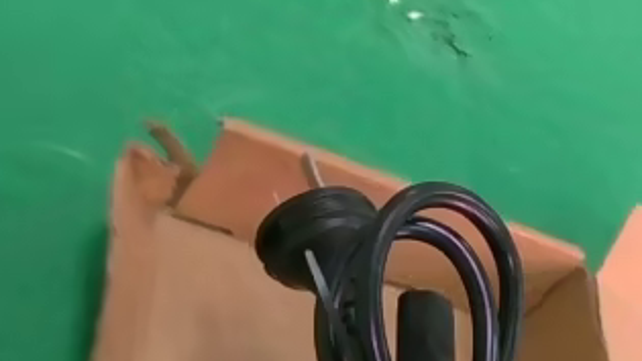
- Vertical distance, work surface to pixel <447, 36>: 0.0 centimetres.
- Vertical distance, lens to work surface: 26.2 centimetres.
